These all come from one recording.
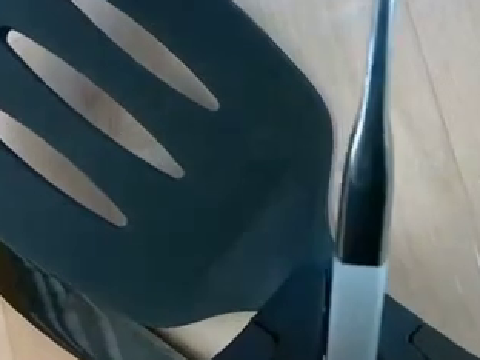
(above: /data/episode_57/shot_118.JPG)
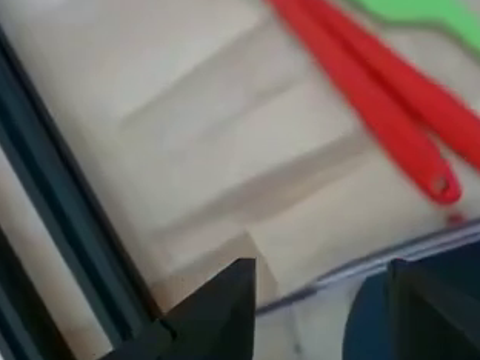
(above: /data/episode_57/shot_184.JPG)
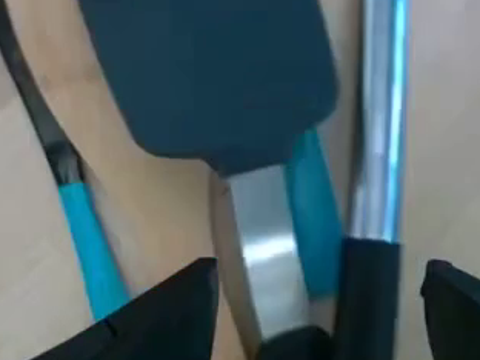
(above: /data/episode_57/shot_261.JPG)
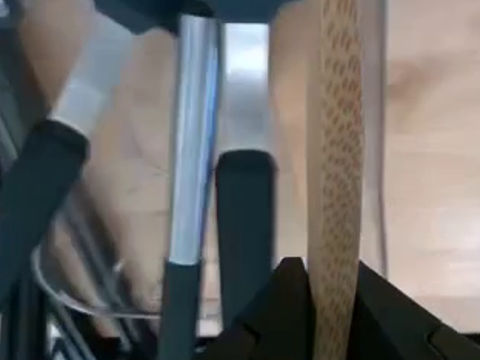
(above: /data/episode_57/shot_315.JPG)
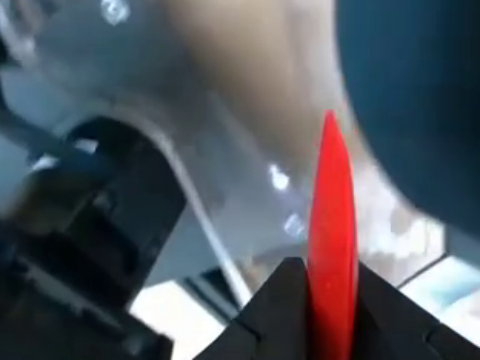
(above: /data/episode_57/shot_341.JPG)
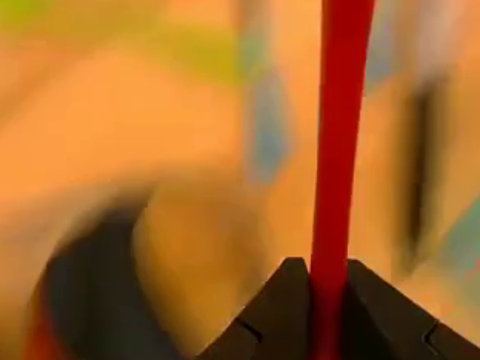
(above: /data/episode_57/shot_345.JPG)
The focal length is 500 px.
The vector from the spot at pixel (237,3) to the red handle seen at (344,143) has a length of 27.3 centimetres.
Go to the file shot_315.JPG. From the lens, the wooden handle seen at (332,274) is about 8.3 centimetres away.
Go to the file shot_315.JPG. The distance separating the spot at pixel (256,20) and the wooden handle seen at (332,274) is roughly 11.9 centimetres.
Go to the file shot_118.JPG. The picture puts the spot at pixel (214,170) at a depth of 12.8 centimetres.
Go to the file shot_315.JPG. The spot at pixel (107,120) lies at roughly 32.1 centimetres from the camera.
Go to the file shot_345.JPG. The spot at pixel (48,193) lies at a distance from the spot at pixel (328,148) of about 28.8 centimetres.
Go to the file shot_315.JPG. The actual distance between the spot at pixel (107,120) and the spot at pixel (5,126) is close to 5.8 centimetres.
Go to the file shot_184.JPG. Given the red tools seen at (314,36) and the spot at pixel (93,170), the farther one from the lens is the spot at pixel (93,170).
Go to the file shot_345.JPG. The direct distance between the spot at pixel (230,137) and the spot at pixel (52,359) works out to 19.0 centimetres.
